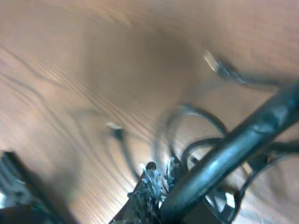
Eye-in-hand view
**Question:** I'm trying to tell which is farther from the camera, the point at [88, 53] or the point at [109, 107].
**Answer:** the point at [88, 53]

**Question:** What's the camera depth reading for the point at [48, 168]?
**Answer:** 17.1 in

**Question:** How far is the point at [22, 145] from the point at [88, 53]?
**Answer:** 10.8 in

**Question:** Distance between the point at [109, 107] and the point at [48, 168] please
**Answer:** 7.6 in

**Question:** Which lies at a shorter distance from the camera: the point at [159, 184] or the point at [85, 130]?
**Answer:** the point at [159, 184]

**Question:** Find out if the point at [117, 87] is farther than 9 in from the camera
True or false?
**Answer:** true

